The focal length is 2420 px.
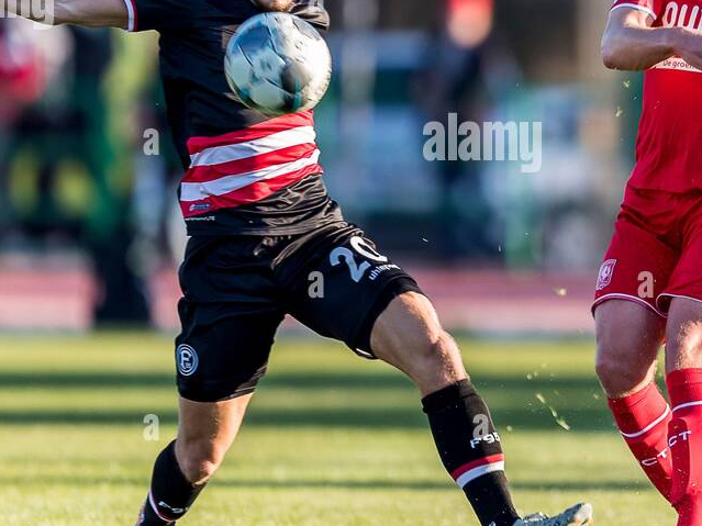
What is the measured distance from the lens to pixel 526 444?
11.1 metres

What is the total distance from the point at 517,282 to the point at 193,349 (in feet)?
47.4

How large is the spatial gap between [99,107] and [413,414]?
18.9 feet

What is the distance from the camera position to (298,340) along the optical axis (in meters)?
17.5

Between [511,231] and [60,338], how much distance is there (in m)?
7.99

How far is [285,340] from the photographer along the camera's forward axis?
17.3m

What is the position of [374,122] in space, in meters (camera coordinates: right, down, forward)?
(0.25, -1.52, 26.20)

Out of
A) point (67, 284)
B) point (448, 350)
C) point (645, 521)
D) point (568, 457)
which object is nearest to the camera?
point (448, 350)

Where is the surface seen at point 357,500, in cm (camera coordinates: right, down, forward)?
(3, 89, 910)

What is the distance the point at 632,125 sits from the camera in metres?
18.4

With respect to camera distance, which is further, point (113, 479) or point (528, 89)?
point (528, 89)

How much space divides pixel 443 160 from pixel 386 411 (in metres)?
9.43

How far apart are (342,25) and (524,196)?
22.3ft

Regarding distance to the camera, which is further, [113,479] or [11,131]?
[11,131]

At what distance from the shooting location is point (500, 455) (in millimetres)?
6943

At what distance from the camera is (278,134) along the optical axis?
710 cm

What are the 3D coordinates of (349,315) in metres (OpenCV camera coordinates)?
(0.00, 0.15, 6.93)

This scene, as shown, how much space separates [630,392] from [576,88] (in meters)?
19.2

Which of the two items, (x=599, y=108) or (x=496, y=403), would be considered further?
(x=599, y=108)

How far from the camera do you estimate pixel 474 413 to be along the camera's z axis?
6.93 m

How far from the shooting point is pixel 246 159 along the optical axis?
7060 millimetres

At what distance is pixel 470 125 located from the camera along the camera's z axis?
21121 mm

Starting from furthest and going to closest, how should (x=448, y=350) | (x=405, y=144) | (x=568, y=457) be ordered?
(x=405, y=144), (x=568, y=457), (x=448, y=350)
